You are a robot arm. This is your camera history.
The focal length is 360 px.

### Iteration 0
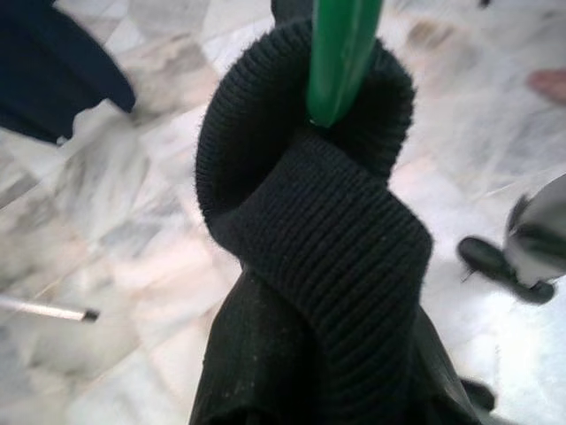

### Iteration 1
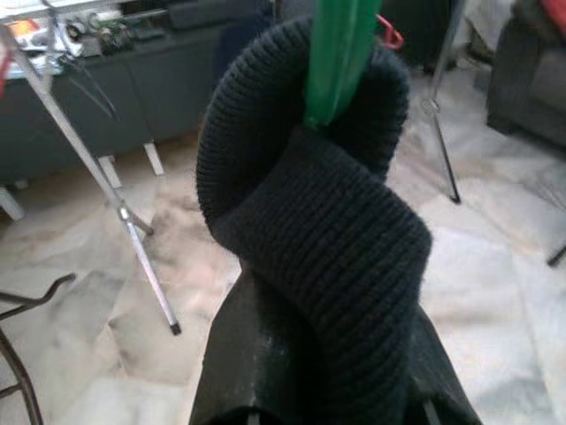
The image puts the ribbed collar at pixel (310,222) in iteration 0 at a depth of 6 centimeters.
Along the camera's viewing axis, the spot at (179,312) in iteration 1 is 97 centimeters out.
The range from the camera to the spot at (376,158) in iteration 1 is 7 centimeters.
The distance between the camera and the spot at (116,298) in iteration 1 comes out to 102 centimeters.
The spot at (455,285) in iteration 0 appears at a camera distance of 70 centimeters.
